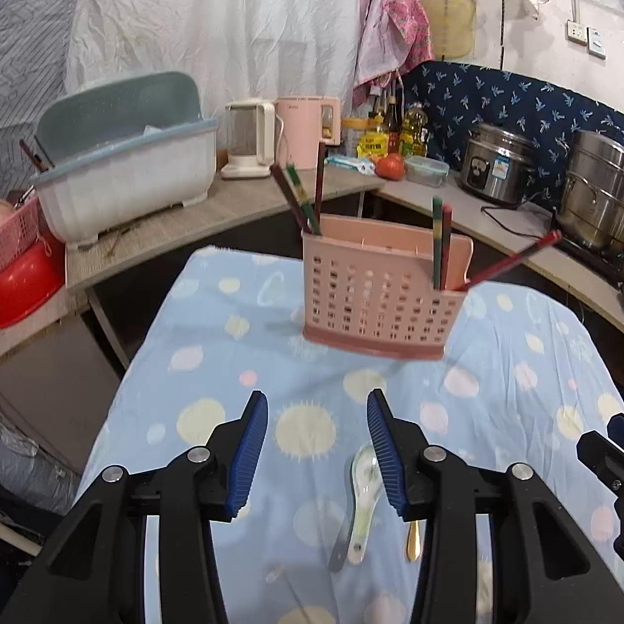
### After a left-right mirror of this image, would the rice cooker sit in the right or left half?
left

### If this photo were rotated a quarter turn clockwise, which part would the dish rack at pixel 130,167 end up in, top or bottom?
top

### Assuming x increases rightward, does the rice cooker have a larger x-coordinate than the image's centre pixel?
yes

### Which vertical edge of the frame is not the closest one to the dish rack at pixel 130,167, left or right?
right

